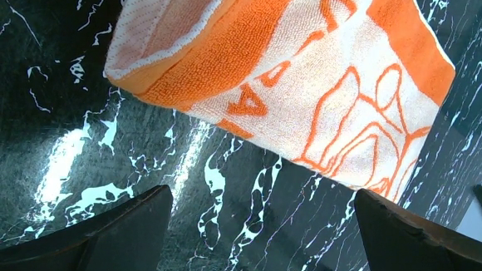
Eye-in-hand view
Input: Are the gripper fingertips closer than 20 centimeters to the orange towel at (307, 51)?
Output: Yes.
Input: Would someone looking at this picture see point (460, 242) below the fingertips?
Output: Yes.
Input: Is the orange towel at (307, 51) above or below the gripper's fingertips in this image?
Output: Above.
